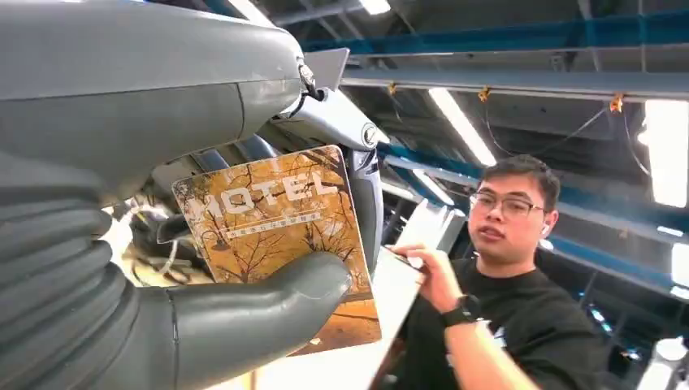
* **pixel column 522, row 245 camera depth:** 716 millimetres.
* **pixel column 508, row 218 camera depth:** 705 millimetres.
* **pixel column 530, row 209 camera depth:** 696 millimetres.
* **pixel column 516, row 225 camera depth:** 704 millimetres.
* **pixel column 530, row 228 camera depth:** 707 millimetres.
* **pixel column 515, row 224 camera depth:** 704 millimetres.
